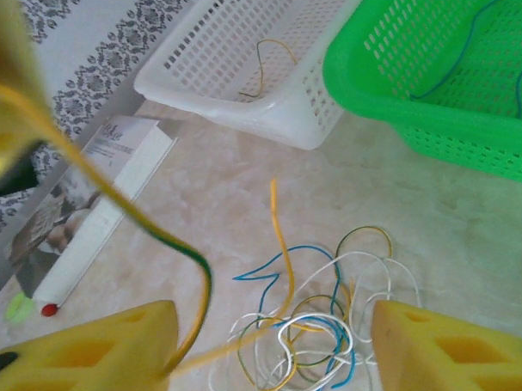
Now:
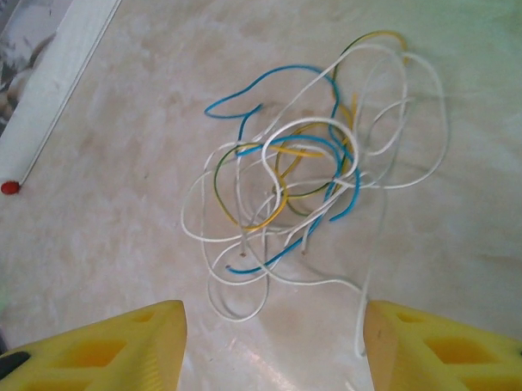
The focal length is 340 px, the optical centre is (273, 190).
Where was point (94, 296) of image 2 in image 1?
out of view
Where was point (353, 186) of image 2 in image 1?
[350, 362]
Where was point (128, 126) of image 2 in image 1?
[163, 268]
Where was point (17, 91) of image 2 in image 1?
[74, 227]
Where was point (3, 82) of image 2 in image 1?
[61, 215]
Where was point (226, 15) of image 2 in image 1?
[252, 186]
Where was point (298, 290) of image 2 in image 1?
out of view
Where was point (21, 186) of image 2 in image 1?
[58, 308]
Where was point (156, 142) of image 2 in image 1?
[187, 287]
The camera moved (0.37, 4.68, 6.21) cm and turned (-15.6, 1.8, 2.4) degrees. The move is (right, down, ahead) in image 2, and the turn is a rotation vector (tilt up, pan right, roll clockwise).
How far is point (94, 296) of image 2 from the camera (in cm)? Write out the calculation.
In image 1: out of view, so can't triangulate
Estimated depth: about 26.2 cm
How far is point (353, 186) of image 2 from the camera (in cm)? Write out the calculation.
In image 1: (350, 362)
Lens distortion: small
Without the rotation = (350, 362) rotated by (15.6, -1.8, -2.4) degrees = (337, 254)
Disparity in y = 254 - 186 = 68 px
Pixels from centre = 254 - 190 = 64 px
Depth = (focal length * move down - pixels from centre * move ahead) / disparity = (340 * 4.68 - 64 * 6.21) / 68 = (1591.2 - 397.44) / 68 = 1193.76 / 68 = 17.6 cm
